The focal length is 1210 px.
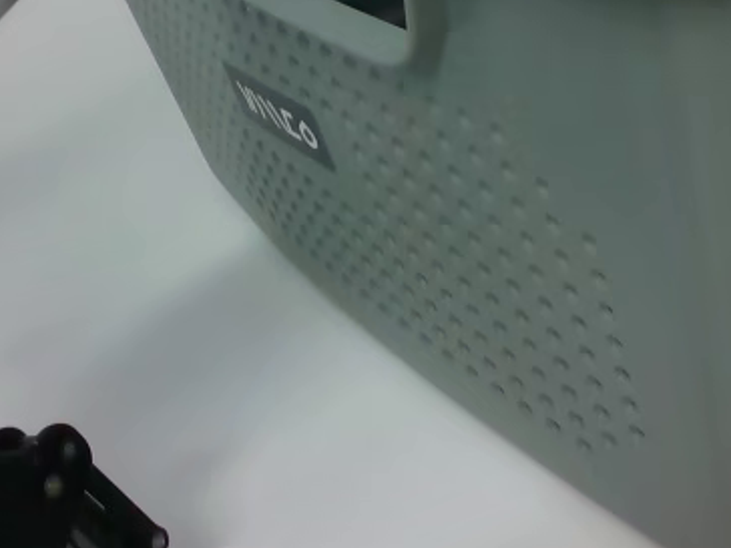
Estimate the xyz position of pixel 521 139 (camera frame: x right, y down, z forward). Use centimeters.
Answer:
(3.1, -2.7, 24.2)

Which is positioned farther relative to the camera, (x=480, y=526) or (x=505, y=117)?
(x=480, y=526)

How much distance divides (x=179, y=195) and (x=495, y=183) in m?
0.276

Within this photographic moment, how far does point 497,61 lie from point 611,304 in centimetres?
6.1

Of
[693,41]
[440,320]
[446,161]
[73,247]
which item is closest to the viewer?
[693,41]

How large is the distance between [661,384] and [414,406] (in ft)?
0.459

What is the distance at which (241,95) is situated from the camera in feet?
1.212

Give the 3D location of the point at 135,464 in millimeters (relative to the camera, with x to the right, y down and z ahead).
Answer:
(-78, 65, 413)

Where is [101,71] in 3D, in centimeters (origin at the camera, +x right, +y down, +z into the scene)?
(-13.7, -10.5, 61.9)

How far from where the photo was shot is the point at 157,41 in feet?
1.439

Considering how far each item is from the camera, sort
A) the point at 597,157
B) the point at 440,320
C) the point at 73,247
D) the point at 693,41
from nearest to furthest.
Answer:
the point at 693,41, the point at 597,157, the point at 440,320, the point at 73,247

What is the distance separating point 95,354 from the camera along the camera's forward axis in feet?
1.511

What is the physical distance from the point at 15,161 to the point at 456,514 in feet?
1.048

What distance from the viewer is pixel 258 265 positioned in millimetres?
469

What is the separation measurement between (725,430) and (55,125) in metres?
0.417

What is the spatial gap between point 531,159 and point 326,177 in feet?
0.364

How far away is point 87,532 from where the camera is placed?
318 mm

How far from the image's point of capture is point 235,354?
437 millimetres

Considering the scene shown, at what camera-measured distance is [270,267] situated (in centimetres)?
46.5

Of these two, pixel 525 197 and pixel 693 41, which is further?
pixel 525 197

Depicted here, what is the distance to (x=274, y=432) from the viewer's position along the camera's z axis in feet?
1.329

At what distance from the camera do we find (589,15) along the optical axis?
196 millimetres
